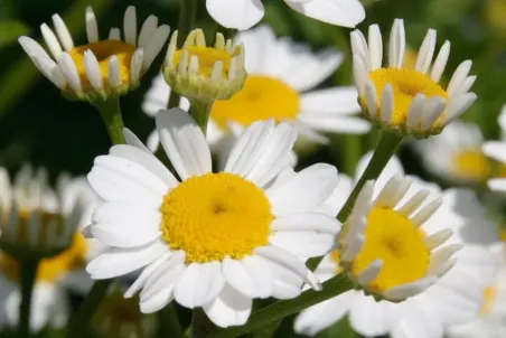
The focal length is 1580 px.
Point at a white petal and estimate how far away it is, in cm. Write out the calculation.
Pixel: (124, 260)
Edge pixels: (87, 271), (167, 246)
Size in pixels = √((167 − 87)² + (271 − 246)²) = 84 px
Actual size ≈ 1.2 cm
Distance = focal length × actual size / size in pixels = 1580 × 1.2 / 84 = 22.6 cm
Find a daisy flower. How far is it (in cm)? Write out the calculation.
Pixel: (209, 218)
Edge pixels: (93, 216), (339, 227)
Size in pixels = √((339 − 93)² + (227 − 216)²) = 246 px
Actual size ≈ 3.5 cm
Distance = focal length × actual size / size in pixels = 1580 × 3.5 / 246 = 22.5 cm
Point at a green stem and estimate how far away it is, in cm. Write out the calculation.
Pixel: (367, 175)
Edge pixels: (309, 268), (394, 133)
Size in pixels = √((394 − 309)² + (268 − 133)²) = 160 px
Actual size ≈ 2.4 cm
Distance = focal length × actual size / size in pixels = 1580 × 2.4 / 160 = 23.7 cm
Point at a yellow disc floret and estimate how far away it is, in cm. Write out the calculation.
Pixel: (216, 217)
Edge pixels: (162, 221), (272, 215)
Size in pixels = √((272 − 162)² + (221 − 215)²) = 110 px
Actual size ≈ 1.6 cm
Distance = focal length × actual size / size in pixels = 1580 × 1.6 / 110 = 23.0 cm
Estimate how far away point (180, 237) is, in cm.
22.6
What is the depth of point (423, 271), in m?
0.226
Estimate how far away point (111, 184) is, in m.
0.227
